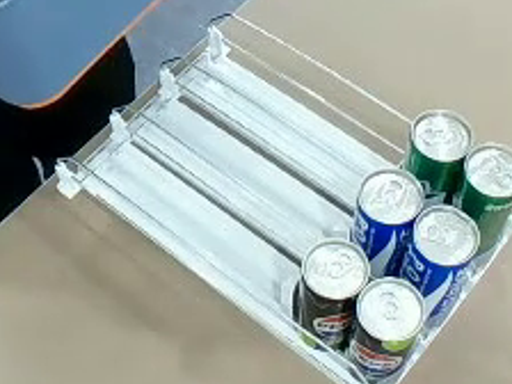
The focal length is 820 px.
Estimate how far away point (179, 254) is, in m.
0.766
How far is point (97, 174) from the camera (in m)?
0.818
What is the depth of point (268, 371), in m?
0.711
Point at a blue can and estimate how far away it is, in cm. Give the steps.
Location: (389, 206)
Endpoints: (357, 212), (411, 231)
Size in the image = sqrt((411 - 357)^2 + (231 - 212)^2) = 57 px
Real size ≈ 4.5 cm
Depth = focal length * real size / size in the image = 820 * 4.5 / 57 = 64.7 cm
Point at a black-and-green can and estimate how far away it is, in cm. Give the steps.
Location: (440, 149)
Endpoints: (409, 152), (466, 158)
Size in the image = sqrt((466 - 409)^2 + (158 - 152)^2) = 57 px
Real size ≈ 4.7 cm
Depth = focal length * real size / size in the image = 820 * 4.7 / 57 = 67.6 cm
